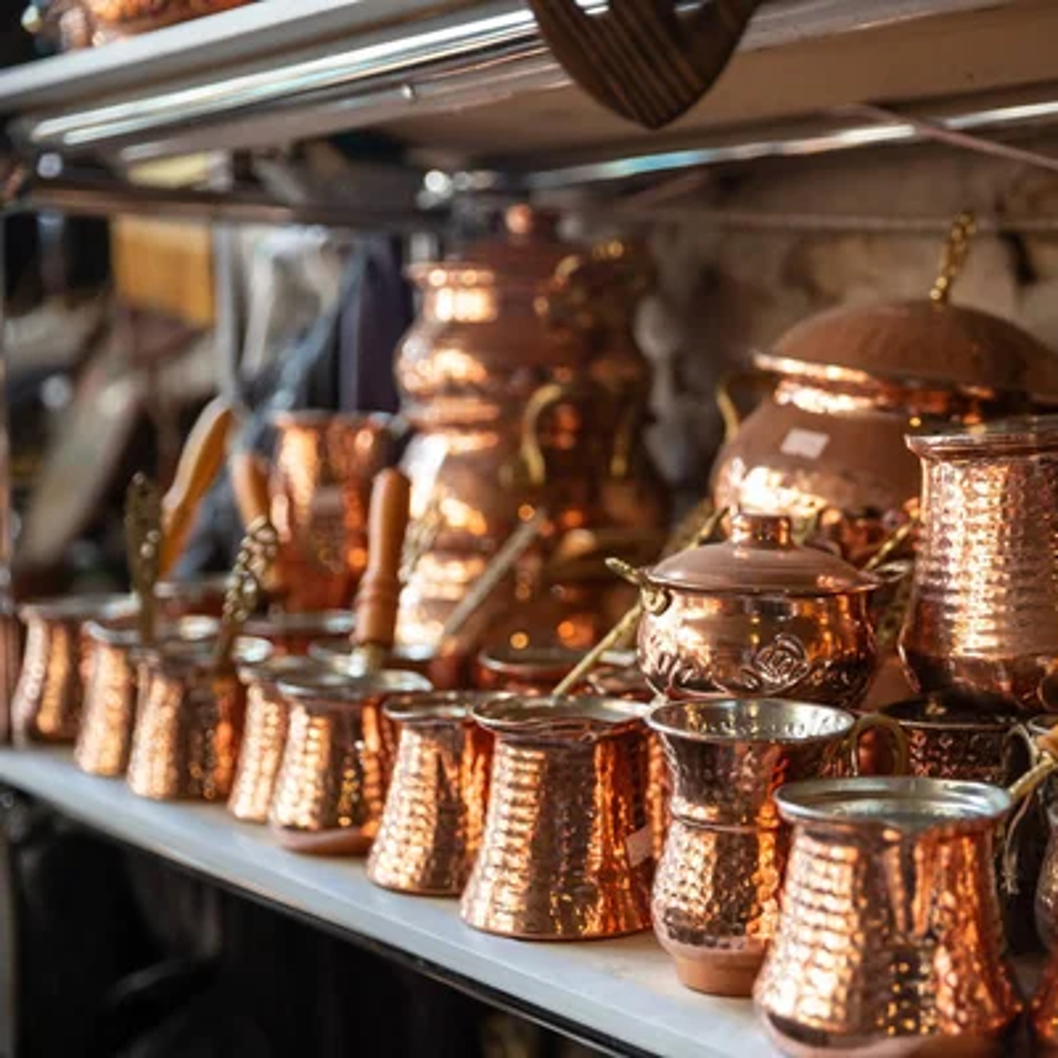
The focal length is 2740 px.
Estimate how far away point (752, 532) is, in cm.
143.4
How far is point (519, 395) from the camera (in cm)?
188.6
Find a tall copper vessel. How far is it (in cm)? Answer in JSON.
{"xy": [525, 424], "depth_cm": 187.5}
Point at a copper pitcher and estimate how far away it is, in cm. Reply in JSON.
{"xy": [1051, 554], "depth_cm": 135.9}
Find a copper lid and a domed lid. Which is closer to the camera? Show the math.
Copper lid: pixel (760, 564), depth: about 140.6 cm
Domed lid: pixel (924, 342), depth: about 157.7 cm
Compare the depths: 140.6 < 157.7
Answer: copper lid
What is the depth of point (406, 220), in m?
2.208
